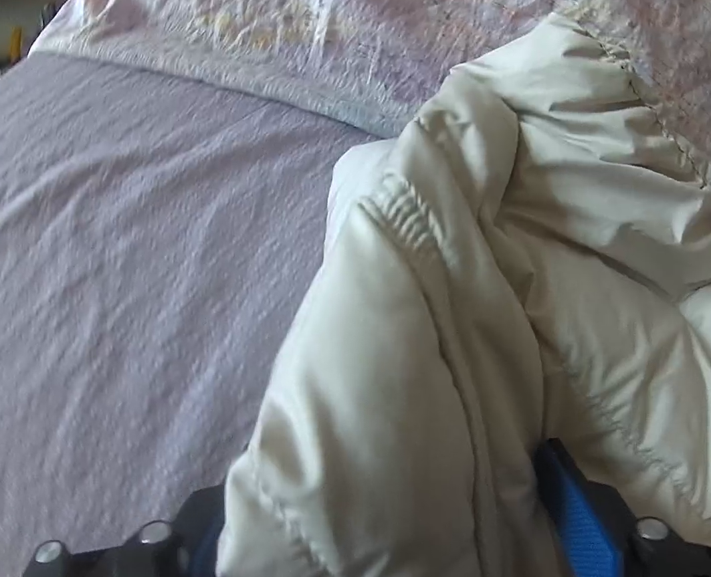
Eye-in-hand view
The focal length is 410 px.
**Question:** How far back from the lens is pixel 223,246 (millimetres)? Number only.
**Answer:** 161

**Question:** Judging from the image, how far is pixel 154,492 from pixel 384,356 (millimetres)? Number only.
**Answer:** 102

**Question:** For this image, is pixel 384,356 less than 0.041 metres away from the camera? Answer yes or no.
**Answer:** No.

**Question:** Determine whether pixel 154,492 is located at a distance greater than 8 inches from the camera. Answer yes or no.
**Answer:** No.

